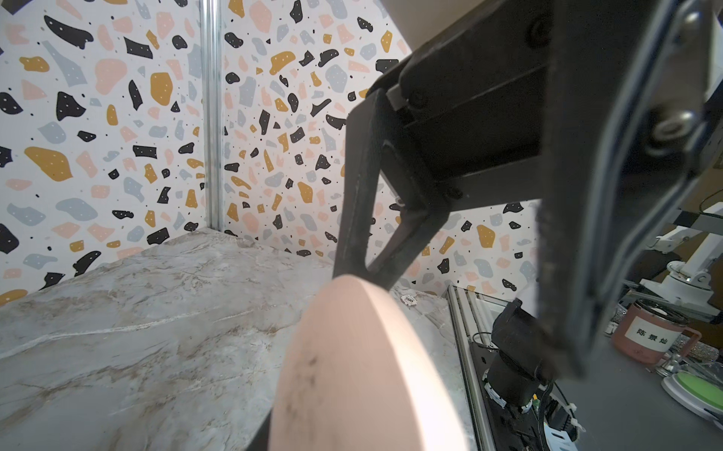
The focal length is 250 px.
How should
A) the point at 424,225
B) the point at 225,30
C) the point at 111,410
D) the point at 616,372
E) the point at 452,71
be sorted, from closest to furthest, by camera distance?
the point at 452,71, the point at 424,225, the point at 111,410, the point at 616,372, the point at 225,30

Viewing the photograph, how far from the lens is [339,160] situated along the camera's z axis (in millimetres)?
692

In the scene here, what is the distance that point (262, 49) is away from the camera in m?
0.650

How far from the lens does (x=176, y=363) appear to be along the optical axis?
1.105 ft

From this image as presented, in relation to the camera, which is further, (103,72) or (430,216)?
(103,72)

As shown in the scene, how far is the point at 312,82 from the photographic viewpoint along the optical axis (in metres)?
0.653

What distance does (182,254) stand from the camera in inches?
22.89

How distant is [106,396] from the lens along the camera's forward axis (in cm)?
28.0

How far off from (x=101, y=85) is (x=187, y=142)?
0.200m

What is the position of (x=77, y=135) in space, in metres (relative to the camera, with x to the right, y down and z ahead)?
(-0.495, -0.148, 0.436)

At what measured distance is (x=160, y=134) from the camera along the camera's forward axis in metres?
0.580

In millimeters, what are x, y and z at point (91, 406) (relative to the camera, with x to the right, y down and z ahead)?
(-307, 191, 269)

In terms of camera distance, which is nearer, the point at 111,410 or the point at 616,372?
the point at 111,410

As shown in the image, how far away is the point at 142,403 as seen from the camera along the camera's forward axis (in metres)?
0.282

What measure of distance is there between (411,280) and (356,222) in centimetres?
68.2

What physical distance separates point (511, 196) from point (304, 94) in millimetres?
663

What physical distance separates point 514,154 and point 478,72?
36 mm
